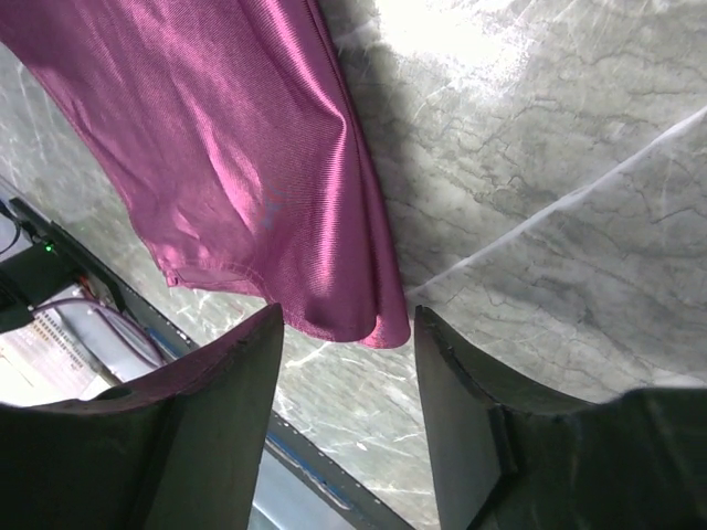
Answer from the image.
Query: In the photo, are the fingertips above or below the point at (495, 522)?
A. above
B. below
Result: A
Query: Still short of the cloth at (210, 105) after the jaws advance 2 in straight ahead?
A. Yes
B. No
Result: A
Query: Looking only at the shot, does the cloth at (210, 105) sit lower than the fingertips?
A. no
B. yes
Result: A
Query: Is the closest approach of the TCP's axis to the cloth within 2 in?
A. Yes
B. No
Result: B
